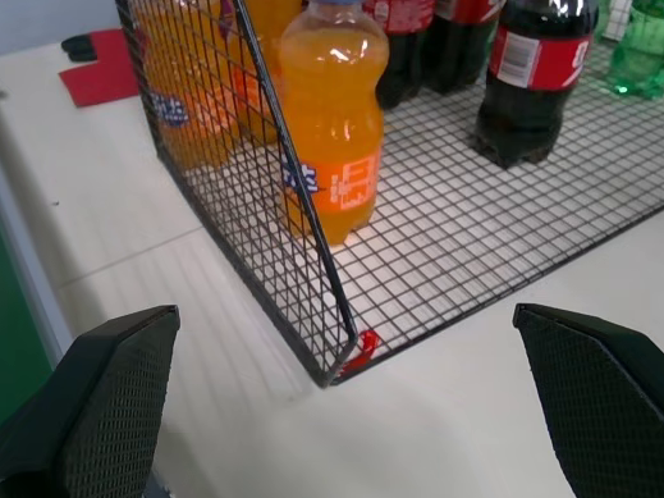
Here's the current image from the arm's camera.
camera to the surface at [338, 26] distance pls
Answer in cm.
24.5 centimeters

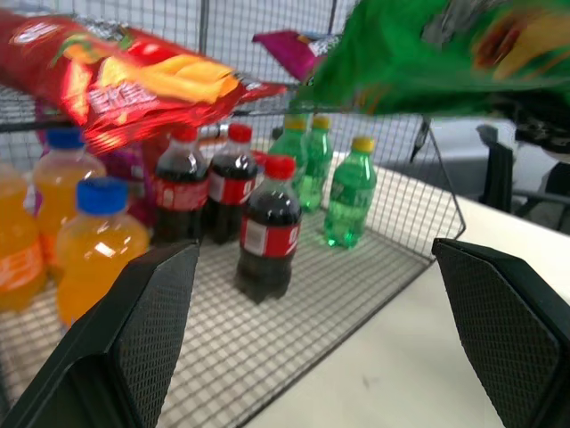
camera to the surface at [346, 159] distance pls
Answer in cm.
46.7 centimeters

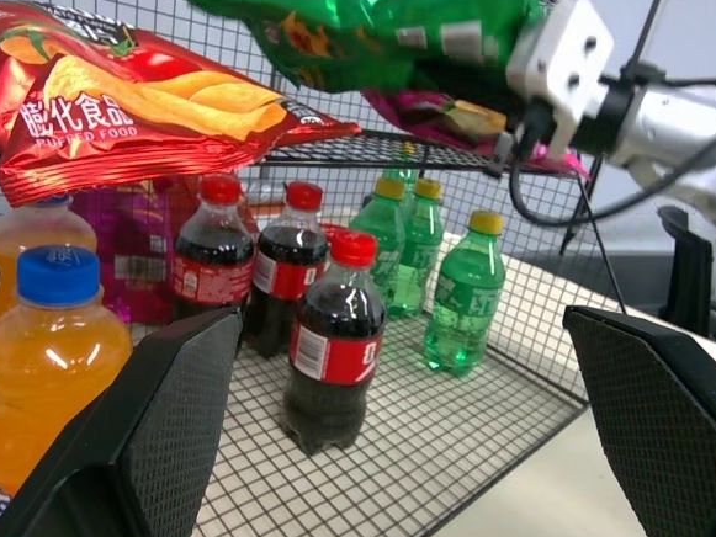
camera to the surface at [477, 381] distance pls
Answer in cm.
46.4 centimeters

